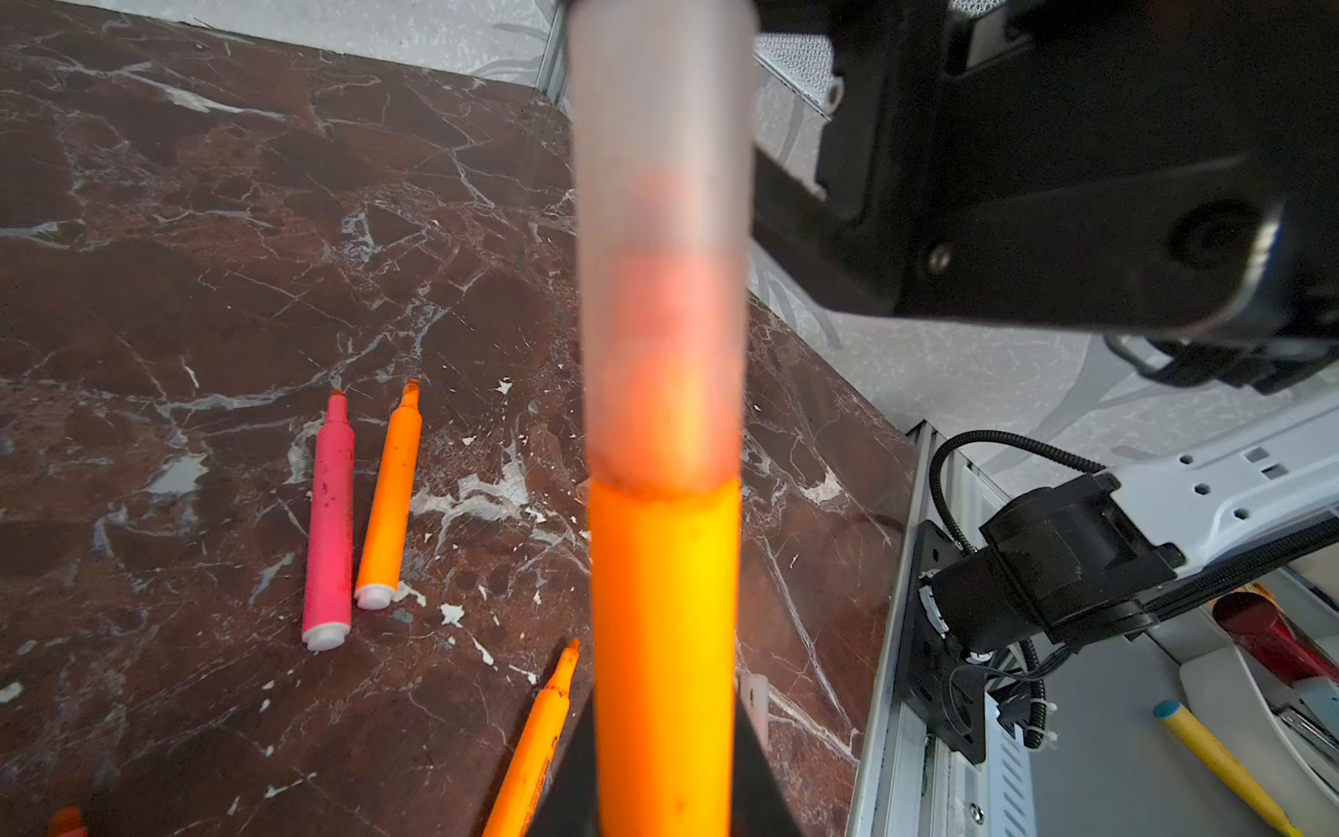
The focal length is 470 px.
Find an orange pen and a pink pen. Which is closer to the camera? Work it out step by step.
Orange pen: at (383, 547), depth: about 20.9 cm
Pink pen: at (328, 608), depth: about 18.5 cm
Comparison: 18.5 < 20.9
Answer: pink pen
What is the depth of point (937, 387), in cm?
63.4
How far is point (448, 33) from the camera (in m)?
0.577
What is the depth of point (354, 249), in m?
0.322
